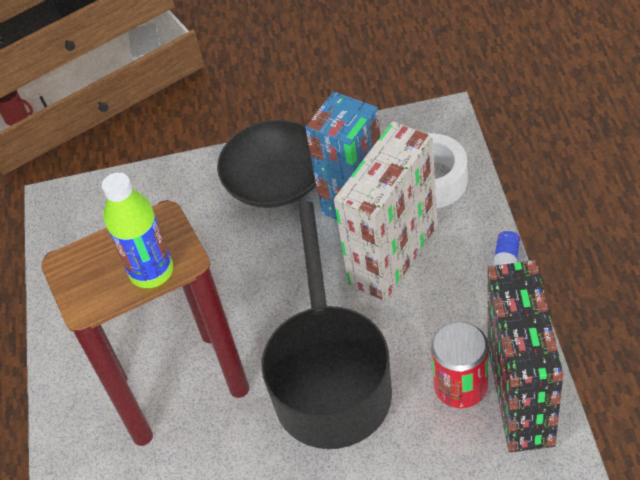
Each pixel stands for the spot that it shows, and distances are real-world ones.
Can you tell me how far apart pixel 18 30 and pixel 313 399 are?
1.944 m

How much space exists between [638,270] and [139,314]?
53.69 inches

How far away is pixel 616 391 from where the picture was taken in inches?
95.02

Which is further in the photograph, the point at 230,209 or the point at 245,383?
the point at 230,209

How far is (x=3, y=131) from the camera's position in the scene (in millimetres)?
2904

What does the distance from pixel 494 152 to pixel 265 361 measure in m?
1.505

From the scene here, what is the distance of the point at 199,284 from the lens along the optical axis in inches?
52.95

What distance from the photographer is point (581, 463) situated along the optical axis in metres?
1.449

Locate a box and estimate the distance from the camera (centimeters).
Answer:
[340, 144], 157.2 centimeters

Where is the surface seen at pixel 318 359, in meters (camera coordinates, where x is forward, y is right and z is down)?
(1.585, -0.002, 0.169)

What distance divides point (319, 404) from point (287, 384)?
0.057 meters

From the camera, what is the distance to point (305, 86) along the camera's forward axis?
307.7 cm

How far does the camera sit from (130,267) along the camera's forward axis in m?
1.300

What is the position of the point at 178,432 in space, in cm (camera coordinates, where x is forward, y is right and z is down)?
(154.6, -19.5, 26.6)

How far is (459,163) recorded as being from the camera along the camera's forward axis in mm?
1713

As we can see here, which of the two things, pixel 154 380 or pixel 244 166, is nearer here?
pixel 154 380

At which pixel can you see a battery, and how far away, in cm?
(506, 248), 162.6 cm

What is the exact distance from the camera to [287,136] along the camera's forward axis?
1824 mm

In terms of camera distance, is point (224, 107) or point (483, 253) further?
point (224, 107)
